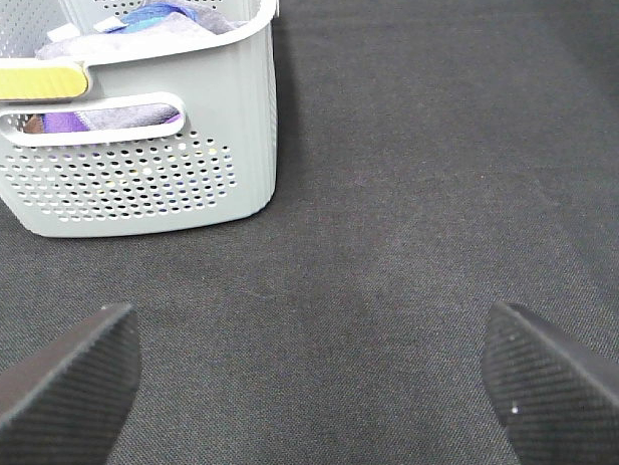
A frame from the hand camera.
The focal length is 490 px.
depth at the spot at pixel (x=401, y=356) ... 36.2 centimeters
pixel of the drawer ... no drawer in this image
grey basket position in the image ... (x=143, y=179)
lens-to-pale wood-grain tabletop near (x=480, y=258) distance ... pale wood-grain tabletop not found
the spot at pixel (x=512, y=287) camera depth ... 39.3 centimeters
